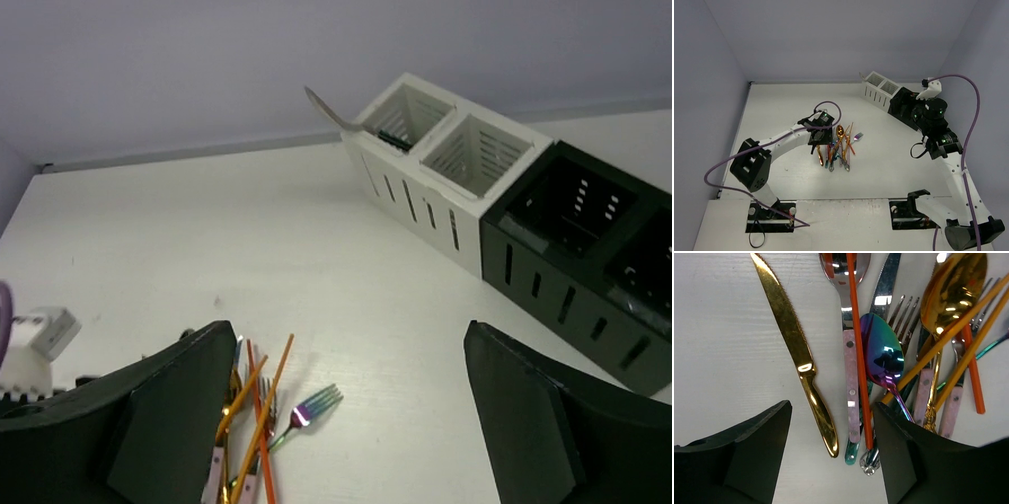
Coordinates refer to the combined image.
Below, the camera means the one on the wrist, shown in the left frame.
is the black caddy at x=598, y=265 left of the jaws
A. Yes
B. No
B
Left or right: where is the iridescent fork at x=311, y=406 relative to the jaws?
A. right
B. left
B
